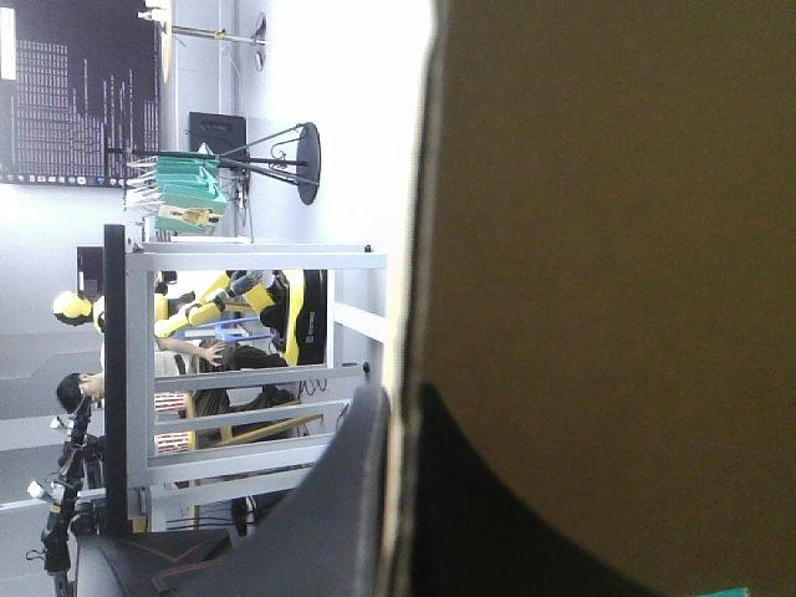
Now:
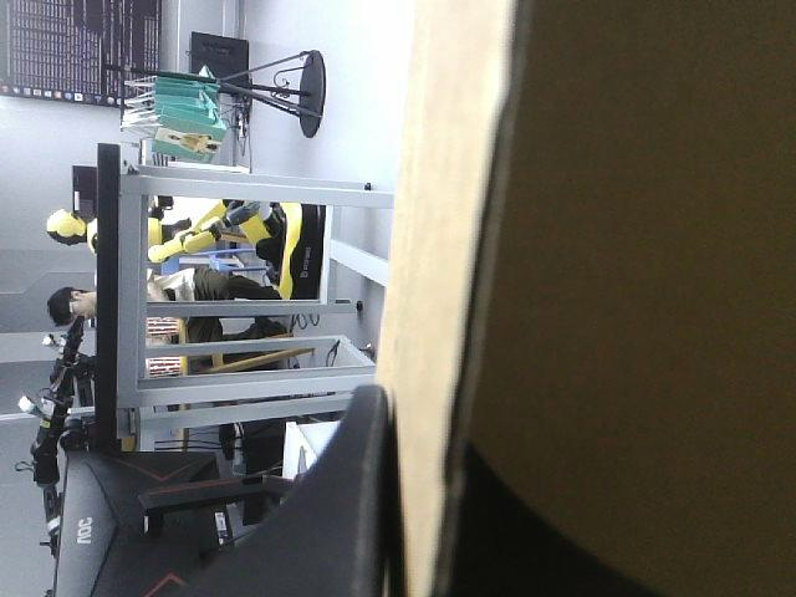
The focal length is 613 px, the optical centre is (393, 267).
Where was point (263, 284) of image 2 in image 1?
[269, 352]
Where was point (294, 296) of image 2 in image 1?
[300, 362]
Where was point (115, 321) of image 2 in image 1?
[123, 399]
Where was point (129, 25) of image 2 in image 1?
[130, 109]
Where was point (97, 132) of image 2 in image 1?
[100, 213]
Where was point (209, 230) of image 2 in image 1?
[213, 302]
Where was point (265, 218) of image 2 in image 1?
[268, 285]
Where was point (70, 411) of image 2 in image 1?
[80, 494]
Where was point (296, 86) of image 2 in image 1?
[293, 157]
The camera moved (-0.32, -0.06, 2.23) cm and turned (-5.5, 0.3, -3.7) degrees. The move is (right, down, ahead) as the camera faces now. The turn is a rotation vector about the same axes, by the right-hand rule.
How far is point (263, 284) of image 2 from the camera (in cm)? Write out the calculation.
Match in image 1: (269, 352)
Lens distortion: small
Corrected for the turn = (269, 352) rotated by (5.5, -0.3, 3.7) degrees = (263, 285)
Disparity in y = 285 - 284 = 1 px, too small to triangulate
Depth by eye ~ 375.6 cm
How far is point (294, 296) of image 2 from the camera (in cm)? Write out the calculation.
Match in image 1: (300, 362)
Lens distortion: small
Corrected for the turn = (300, 362) rotated by (5.5, -0.3, 3.7) degrees = (294, 296)
Disparity in x = 294 - 294 = 0 px, too small to triangulate
Depth by eye ~ 355.7 cm
